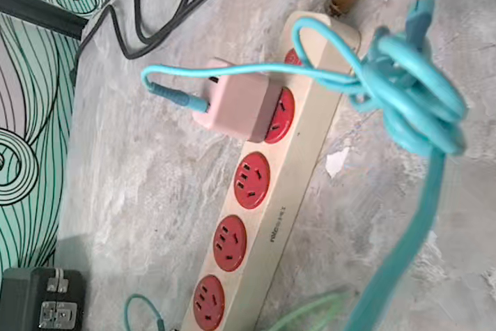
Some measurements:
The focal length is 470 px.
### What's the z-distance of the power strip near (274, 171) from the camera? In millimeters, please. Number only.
309

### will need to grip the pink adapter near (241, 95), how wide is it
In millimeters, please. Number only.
47

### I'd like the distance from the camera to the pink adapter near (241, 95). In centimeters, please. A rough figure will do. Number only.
29

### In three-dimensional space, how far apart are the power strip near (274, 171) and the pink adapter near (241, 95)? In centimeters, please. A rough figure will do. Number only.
5

